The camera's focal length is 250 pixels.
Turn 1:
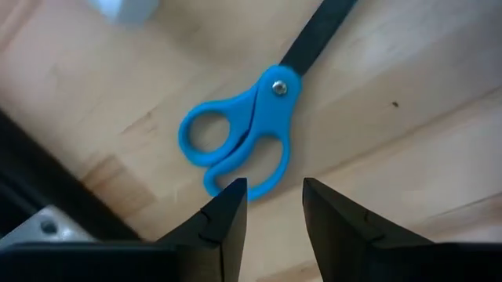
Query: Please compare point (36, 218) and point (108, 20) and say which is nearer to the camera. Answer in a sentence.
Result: Point (108, 20) is closer.
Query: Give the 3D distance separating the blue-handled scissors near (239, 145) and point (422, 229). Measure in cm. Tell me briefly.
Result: 11.3 cm
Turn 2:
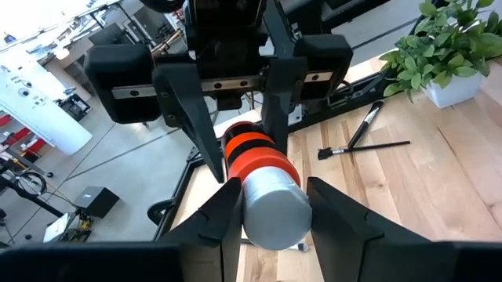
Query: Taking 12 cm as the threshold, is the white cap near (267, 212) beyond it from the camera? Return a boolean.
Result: false
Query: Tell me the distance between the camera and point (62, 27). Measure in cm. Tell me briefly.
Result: Approximately 487.9 cm.
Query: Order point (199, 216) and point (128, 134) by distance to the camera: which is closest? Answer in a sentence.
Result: Point (199, 216) is closest.
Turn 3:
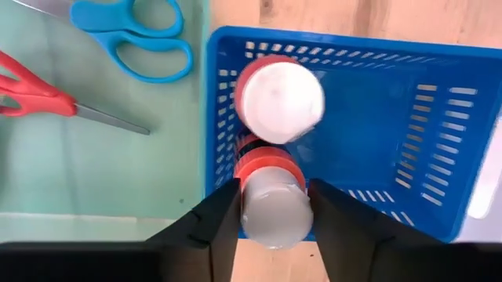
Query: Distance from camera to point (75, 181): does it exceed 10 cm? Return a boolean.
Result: true
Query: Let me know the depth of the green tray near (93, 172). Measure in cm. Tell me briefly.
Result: Somewhere near 19.1 cm.
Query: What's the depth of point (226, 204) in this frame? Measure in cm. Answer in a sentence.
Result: I'd say 7.9 cm.
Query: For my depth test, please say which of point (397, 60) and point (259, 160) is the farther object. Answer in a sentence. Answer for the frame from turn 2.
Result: Point (397, 60) is further away.
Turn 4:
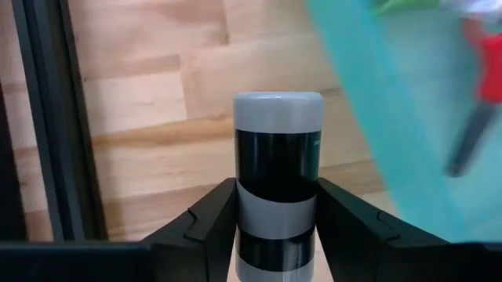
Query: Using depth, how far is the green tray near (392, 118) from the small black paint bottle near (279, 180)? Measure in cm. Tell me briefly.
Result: Close to 11.6 cm.
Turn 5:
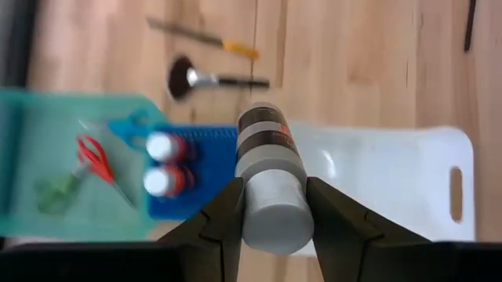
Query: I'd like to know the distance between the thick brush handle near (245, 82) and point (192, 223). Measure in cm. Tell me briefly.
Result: Around 31.2 cm.
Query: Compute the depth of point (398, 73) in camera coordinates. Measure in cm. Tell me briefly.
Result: 34.3 cm or so.
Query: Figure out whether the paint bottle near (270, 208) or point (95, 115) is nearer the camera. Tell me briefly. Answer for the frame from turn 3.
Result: Should be the paint bottle near (270, 208).
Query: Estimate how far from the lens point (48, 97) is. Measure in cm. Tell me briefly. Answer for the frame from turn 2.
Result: Approximately 494.5 cm.
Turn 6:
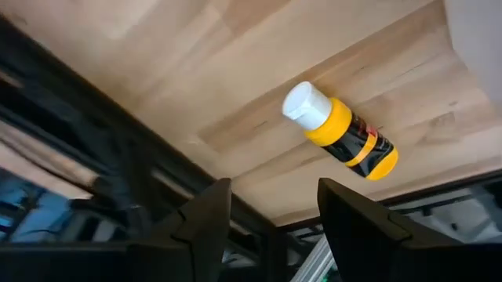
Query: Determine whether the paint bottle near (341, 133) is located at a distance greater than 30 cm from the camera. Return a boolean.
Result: false
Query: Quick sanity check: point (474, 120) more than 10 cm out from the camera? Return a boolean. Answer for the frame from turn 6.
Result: true
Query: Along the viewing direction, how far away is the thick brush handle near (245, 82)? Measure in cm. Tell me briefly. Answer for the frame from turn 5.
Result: Roughly 35.9 cm.
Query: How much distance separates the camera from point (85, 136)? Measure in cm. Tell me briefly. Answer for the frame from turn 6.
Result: About 19.0 cm from the camera.
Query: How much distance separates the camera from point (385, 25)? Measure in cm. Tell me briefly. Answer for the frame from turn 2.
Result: Maybe 258.8 cm.
